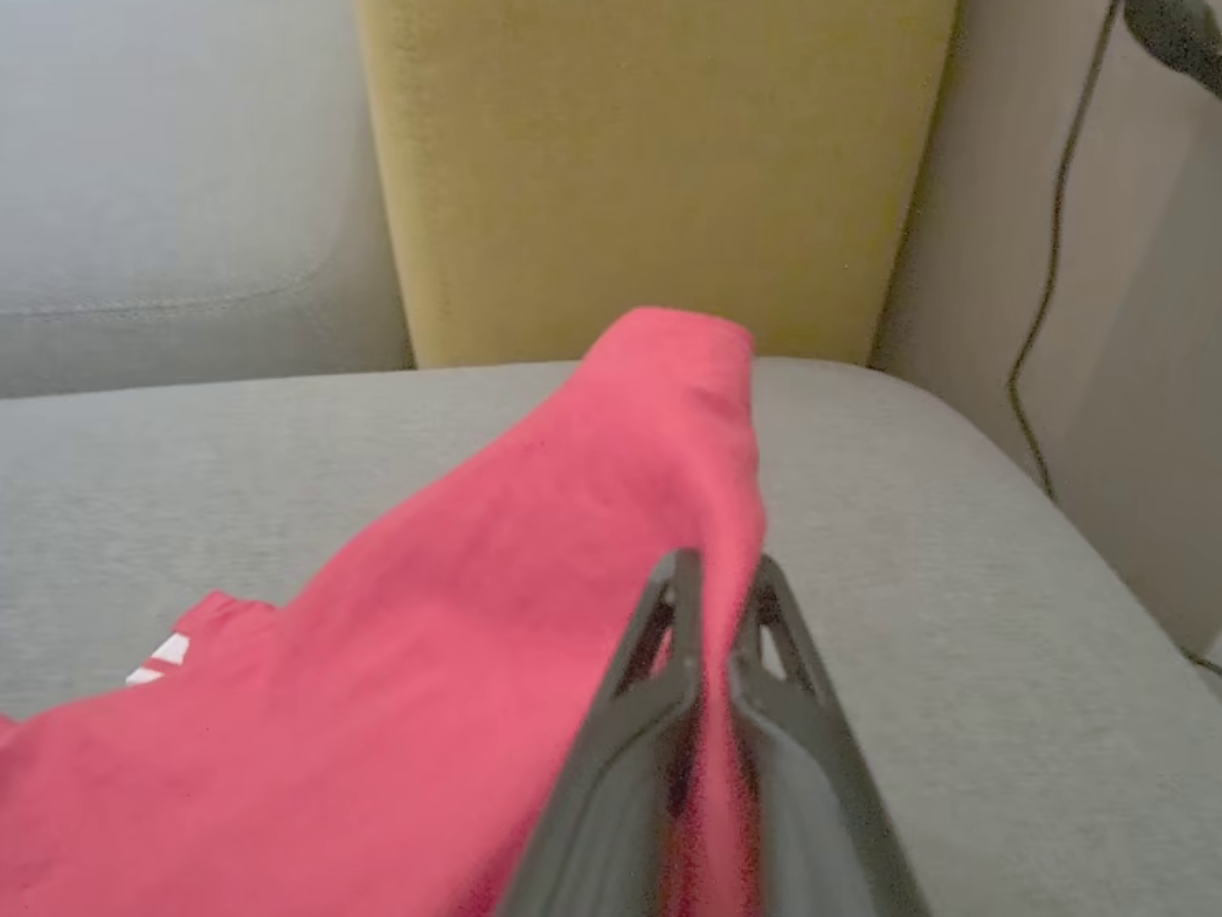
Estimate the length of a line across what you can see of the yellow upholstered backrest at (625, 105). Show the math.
Physical size ≈ 29.7 cm
Endpoints: (374, 105), (932, 105)
Size in pixels = 932 - 374 = 558 px
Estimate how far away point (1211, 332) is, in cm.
35.7
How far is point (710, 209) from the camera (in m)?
0.462
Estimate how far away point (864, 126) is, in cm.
45.4
